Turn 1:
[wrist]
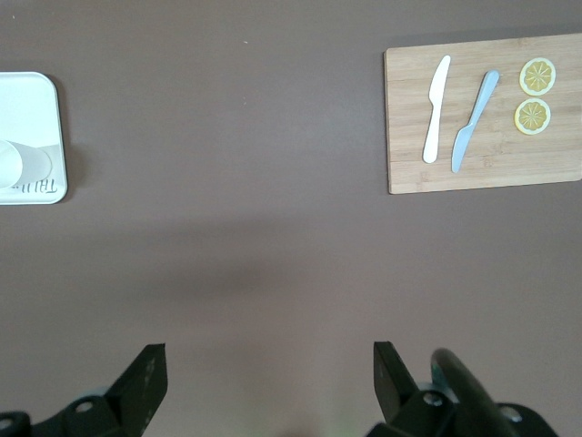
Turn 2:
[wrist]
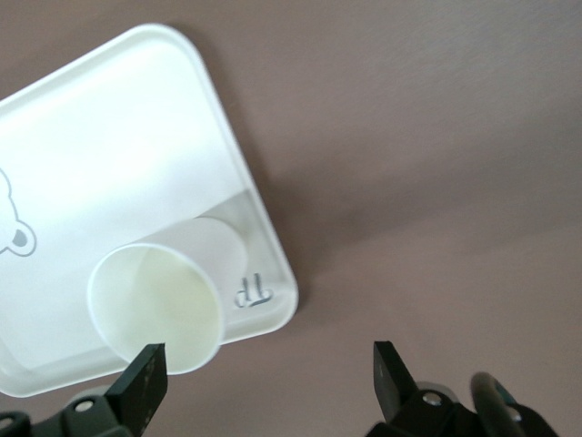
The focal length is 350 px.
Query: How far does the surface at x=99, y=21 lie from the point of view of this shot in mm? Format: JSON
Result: {"result_mm": 228}
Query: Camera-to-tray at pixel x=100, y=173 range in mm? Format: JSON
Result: {"result_mm": 252}
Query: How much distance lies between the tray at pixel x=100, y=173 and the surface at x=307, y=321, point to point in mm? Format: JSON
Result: {"result_mm": 187}
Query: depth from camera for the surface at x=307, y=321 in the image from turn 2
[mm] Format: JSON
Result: {"result_mm": 270}
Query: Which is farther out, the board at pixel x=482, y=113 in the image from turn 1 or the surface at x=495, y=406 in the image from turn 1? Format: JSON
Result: {"result": "board at pixel x=482, y=113 in the image from turn 1"}
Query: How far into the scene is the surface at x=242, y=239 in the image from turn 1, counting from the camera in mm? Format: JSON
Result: {"result_mm": 630}
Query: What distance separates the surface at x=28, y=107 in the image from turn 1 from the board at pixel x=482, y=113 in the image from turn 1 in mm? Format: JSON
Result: {"result_mm": 765}
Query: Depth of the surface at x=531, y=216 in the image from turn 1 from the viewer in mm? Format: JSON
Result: {"result_mm": 619}
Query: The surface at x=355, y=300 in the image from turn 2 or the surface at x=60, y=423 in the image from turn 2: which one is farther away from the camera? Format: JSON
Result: {"result": "surface at x=355, y=300 in the image from turn 2"}
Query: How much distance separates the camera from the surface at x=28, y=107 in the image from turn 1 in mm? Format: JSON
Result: {"result_mm": 591}
